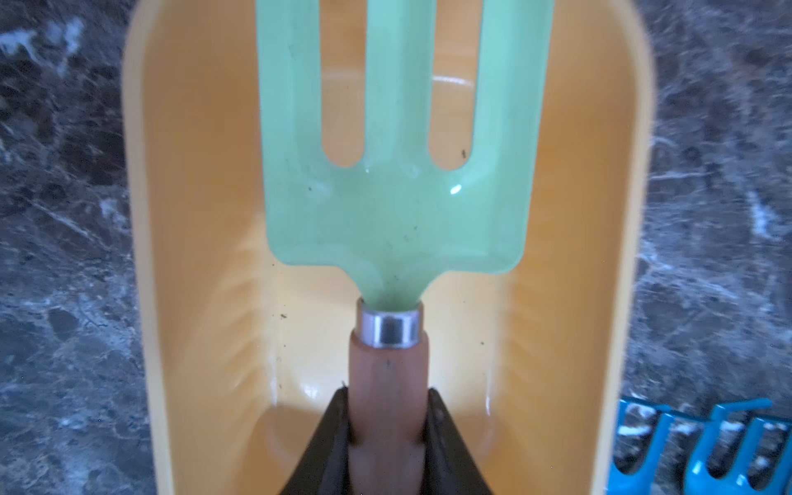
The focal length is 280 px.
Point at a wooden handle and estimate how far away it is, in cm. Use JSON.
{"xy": [389, 373], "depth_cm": 6.9}
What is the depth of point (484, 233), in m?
0.071
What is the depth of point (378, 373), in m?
0.069
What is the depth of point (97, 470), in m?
0.166
